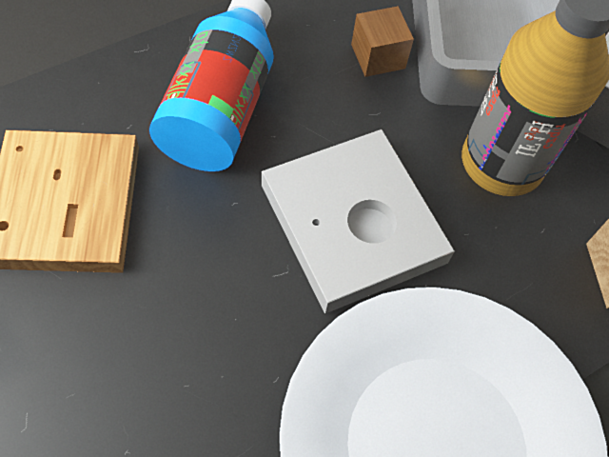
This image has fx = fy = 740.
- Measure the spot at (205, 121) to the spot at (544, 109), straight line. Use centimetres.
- 20.3 centimetres
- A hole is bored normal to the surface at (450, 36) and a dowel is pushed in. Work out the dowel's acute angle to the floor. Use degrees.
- 90°
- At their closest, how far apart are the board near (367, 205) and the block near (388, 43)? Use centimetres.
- 6.0 centimetres
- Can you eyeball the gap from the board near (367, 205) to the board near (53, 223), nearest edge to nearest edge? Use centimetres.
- 8.6 centimetres
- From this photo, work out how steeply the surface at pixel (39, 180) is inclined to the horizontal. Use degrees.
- 0°
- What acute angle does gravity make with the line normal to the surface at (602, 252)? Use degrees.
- 90°
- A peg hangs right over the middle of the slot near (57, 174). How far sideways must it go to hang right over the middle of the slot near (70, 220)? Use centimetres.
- 3.6 centimetres
